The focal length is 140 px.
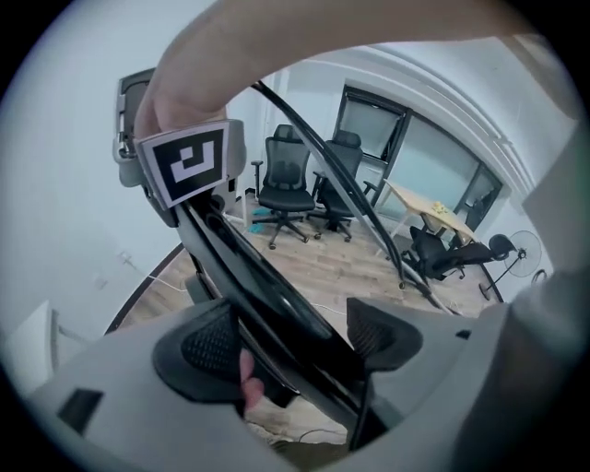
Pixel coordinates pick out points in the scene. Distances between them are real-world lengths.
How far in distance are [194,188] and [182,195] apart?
0.043ft

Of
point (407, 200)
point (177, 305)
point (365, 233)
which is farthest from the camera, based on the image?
point (365, 233)

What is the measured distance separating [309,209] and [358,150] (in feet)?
3.564

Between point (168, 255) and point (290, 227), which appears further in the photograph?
point (290, 227)

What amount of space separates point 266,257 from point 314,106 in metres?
1.884

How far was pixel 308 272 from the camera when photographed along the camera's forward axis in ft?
4.207

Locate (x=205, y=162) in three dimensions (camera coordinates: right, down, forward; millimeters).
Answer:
(-80, -64, 102)

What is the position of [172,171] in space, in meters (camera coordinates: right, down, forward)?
(-0.095, -0.049, 0.081)

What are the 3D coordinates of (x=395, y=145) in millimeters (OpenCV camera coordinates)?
(1486, -1321, 1569)

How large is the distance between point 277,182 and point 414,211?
1496mm

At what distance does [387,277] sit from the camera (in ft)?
4.456

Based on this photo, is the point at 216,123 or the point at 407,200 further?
the point at 407,200

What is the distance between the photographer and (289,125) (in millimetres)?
1334

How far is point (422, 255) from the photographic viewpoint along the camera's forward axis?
107.6 centimetres

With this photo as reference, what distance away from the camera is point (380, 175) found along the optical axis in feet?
6.330

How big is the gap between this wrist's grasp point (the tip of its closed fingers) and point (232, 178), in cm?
15.2

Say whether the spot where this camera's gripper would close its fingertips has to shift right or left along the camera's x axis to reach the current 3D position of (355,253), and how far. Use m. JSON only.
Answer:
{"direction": "right", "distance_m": 0.717}

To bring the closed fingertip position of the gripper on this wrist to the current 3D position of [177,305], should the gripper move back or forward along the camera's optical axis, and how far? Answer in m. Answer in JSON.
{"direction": "forward", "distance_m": 0.686}

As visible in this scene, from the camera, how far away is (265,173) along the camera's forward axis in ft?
6.054

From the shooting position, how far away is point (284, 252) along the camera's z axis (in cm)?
142.2

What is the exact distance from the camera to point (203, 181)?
4.46 inches

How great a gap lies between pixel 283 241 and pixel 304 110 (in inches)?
65.19

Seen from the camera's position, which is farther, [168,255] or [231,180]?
[168,255]

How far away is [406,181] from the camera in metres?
1.833

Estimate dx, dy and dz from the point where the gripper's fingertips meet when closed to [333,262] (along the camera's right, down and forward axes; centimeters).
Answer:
(39.6, 24.3, 131.9)

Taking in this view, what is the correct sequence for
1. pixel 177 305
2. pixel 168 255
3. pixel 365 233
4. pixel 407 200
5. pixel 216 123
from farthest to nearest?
1. pixel 365 233
2. pixel 407 200
3. pixel 168 255
4. pixel 177 305
5. pixel 216 123

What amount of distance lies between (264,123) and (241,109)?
38.3cm
